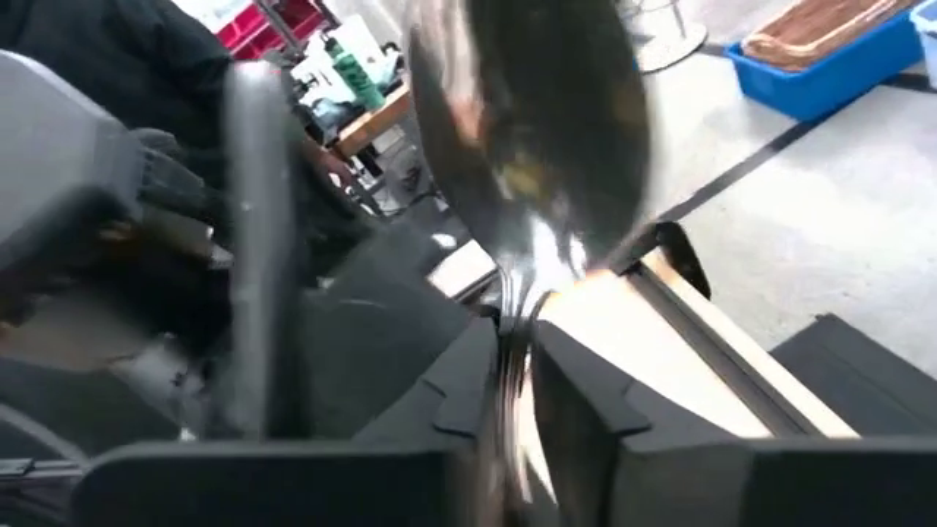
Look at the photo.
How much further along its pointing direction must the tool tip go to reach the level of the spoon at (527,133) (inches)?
0.2

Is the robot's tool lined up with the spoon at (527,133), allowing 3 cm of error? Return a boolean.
false

